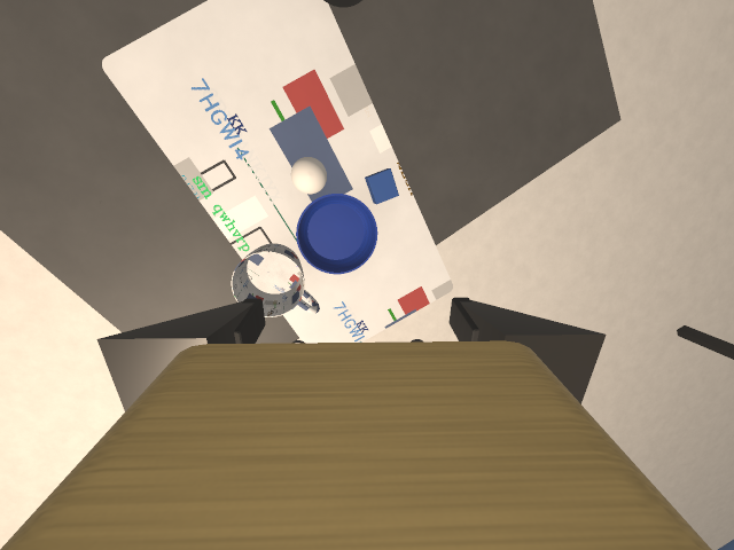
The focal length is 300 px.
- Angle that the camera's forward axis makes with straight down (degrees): 21
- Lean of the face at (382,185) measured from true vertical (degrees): 90
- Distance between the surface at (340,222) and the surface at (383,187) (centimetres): 8
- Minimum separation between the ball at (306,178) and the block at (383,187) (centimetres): 6
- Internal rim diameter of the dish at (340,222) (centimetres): 11
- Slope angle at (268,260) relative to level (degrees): 0
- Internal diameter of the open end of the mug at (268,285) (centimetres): 9
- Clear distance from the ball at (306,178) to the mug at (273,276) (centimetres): 8
